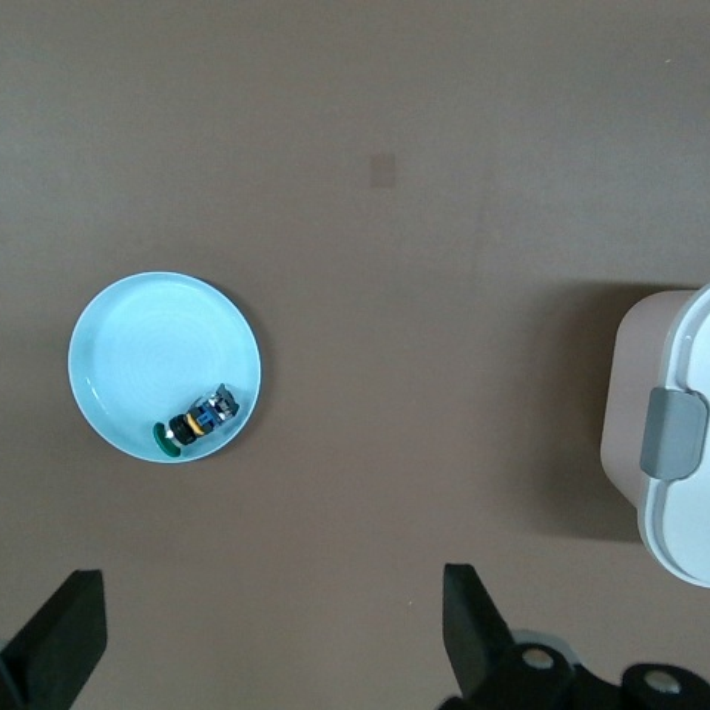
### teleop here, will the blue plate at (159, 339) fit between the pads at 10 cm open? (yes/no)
No.

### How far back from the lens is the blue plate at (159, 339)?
Roughly 55.6 cm.

